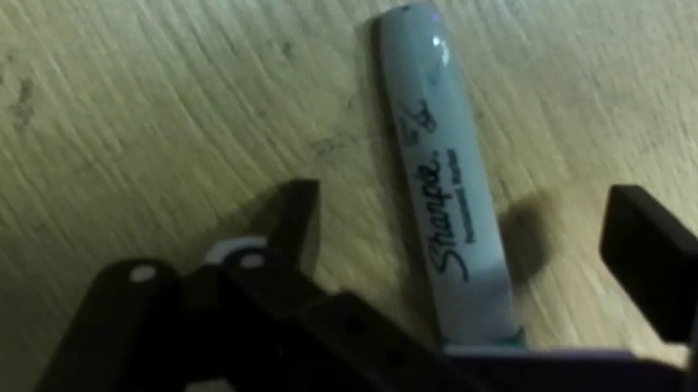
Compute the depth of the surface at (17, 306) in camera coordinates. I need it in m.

~0.153 meters.

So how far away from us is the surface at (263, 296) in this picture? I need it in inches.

~4.3 inches.

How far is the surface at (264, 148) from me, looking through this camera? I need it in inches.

~6.5 inches.

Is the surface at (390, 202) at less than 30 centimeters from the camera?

Yes.

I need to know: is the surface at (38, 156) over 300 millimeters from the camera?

No.

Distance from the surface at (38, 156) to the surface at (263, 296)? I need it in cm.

~7.9 centimeters.

